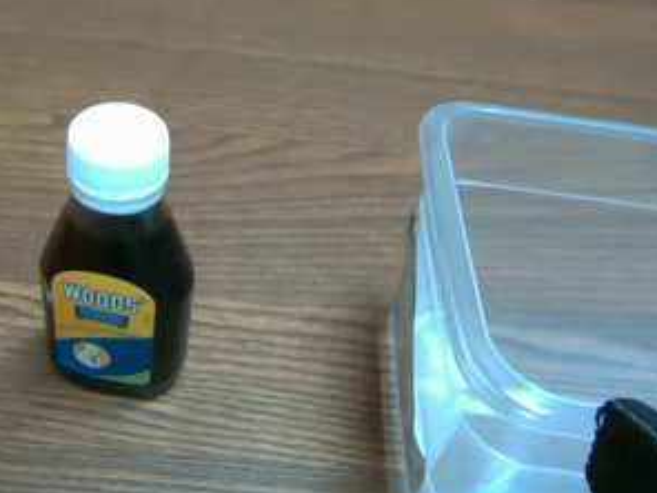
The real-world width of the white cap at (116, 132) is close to 2.8 centimetres.
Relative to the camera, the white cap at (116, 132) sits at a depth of 20.8 centimetres.
